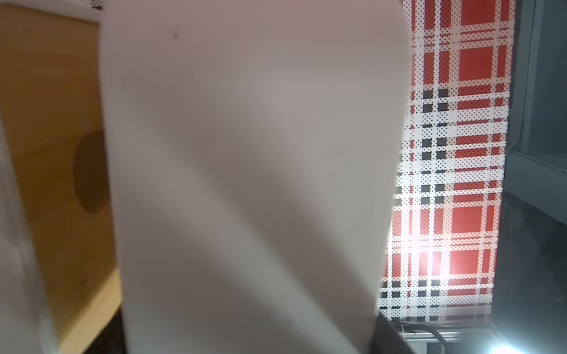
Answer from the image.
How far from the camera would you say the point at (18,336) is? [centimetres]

8.0 centimetres

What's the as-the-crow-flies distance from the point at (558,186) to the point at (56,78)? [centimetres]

284.8 centimetres

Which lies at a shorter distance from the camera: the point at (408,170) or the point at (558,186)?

the point at (408,170)

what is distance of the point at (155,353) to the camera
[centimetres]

7.1 centimetres

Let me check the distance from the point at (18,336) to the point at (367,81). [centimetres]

10.6 centimetres

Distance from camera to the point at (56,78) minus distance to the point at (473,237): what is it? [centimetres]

-77.4 centimetres

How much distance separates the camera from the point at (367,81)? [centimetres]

5.7 centimetres

